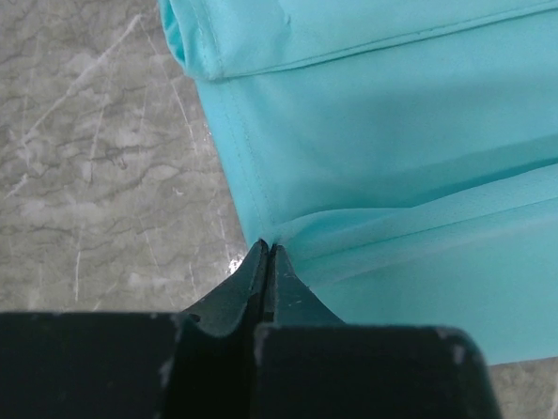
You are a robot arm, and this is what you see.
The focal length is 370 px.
[request] nearer the camera? the surface at (66, 41) or the surface at (491, 54)
[reply] surface at (491, 54)
[request] Need depth of the surface at (496, 54) from the camera. Measure in cm. Just the number.
[reply] 15.8
[request] What distance separates the surface at (491, 54) from the surface at (194, 158) in cm? Just the number.
[reply] 14.6
[request] Quick one: depth of the surface at (234, 364) in cm? Just the number.
[reply] 5.1
[request] Let me know whether the surface at (194, 158) is farther from the camera than 8.4cm. (Y/N)
[reply] Y
[request] Can you tell if the surface at (410, 103) is more than 40cm away from the camera? (Y/N)
[reply] N
[request] what depth is the surface at (158, 237) at
Measure in cm. Just the number.
[reply] 20.0
